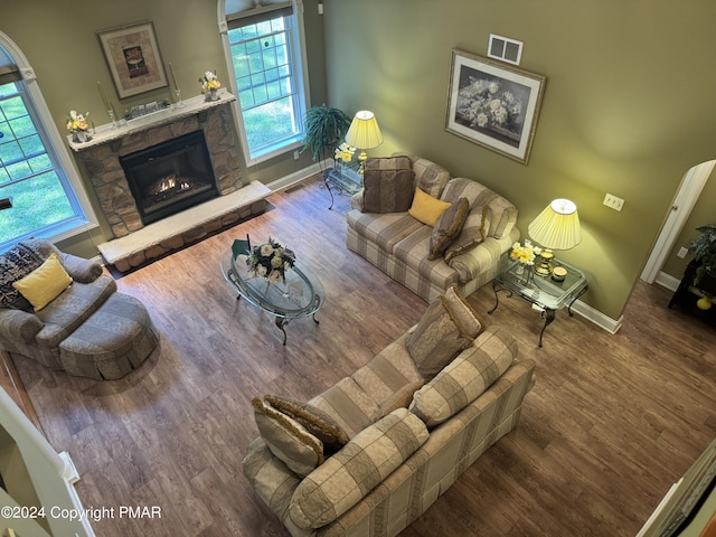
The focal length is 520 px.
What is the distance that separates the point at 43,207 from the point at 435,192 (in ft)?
13.9

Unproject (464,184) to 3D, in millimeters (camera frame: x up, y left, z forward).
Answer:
(885, -1120, 5480)

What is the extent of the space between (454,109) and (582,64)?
4.74ft

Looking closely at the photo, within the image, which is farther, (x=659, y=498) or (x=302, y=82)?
(x=302, y=82)

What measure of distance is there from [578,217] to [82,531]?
462 centimetres

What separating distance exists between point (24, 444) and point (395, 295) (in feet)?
12.0

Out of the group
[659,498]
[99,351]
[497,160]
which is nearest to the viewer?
[659,498]

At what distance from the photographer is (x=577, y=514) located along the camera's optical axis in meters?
3.76

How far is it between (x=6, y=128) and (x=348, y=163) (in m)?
3.75

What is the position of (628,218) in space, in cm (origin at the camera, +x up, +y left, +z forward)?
(43, -234, 452)

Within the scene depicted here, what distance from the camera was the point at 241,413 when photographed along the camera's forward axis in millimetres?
4484

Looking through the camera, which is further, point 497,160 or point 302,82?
point 302,82

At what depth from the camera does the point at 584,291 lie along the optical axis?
16.5ft

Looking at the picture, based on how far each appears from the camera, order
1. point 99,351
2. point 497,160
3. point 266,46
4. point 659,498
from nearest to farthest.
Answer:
1. point 659,498
2. point 99,351
3. point 497,160
4. point 266,46

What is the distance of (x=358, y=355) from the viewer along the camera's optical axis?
4938 millimetres

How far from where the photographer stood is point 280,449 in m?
3.16

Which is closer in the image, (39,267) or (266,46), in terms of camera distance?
(39,267)

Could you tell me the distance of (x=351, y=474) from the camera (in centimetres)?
302

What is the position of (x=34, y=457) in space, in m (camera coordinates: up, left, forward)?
(-0.98, 1.68, 2.71)

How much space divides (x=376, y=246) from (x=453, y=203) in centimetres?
94

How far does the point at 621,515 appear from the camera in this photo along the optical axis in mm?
3746

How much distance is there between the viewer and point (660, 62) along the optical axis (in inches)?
151

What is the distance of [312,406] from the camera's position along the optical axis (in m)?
3.66
